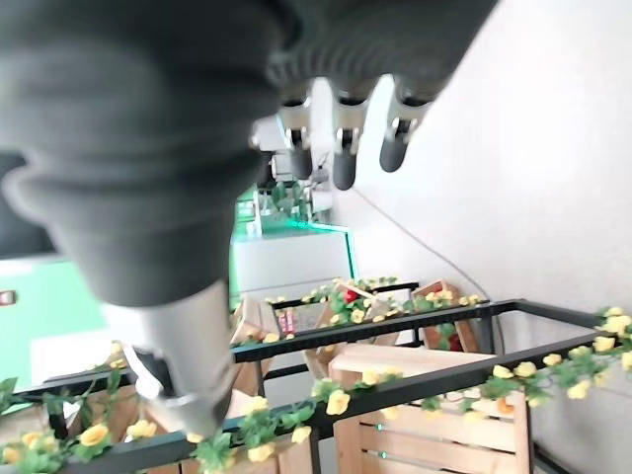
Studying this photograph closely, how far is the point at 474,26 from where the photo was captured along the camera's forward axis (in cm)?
7.5

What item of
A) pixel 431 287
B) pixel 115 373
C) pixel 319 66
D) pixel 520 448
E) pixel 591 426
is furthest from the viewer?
pixel 431 287

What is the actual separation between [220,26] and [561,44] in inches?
46.84

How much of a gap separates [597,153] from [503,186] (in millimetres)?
311

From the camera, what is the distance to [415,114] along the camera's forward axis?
136mm

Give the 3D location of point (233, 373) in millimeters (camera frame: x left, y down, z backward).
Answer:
(20, 36, -93)

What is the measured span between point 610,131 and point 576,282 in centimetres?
40.9

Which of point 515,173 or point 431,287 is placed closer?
point 515,173

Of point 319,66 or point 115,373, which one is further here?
point 115,373

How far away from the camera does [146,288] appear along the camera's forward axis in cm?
6.6

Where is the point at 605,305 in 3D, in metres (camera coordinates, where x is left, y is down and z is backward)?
(-0.816, 0.141, -0.826)

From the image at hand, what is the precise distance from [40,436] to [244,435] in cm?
31.9

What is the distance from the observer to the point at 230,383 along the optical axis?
9.2 centimetres

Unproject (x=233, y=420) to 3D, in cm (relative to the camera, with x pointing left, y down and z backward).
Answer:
(10.5, 26.7, -50.0)

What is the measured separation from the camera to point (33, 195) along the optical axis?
55 millimetres

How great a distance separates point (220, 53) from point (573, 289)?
118.3 centimetres

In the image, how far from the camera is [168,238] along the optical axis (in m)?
0.061

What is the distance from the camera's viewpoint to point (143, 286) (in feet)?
0.214

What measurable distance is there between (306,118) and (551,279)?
1.133m

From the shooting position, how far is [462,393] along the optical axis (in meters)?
0.605

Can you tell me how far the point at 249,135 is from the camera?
0.063 meters

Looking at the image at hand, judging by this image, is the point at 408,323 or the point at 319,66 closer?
the point at 319,66

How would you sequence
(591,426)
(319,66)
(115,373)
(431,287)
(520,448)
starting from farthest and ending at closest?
1. (431,287)
2. (591,426)
3. (115,373)
4. (520,448)
5. (319,66)
